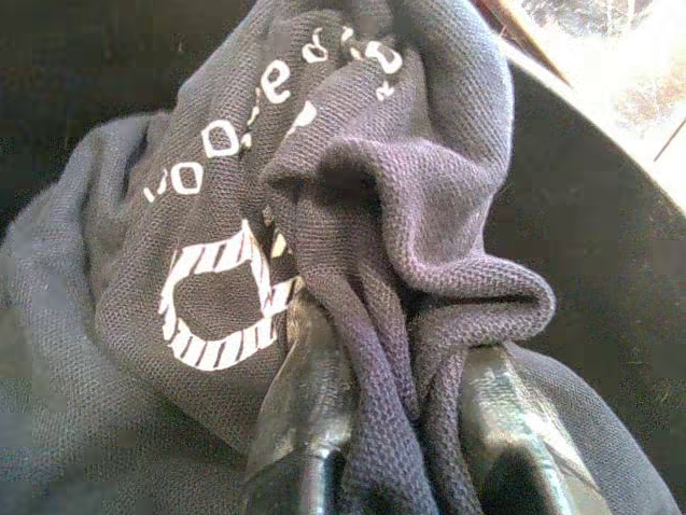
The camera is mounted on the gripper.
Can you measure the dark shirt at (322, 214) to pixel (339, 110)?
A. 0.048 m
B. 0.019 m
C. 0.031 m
B.
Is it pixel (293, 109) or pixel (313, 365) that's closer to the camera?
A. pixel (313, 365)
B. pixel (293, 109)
A.
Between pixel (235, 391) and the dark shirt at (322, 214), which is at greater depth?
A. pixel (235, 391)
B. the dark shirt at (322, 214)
A.
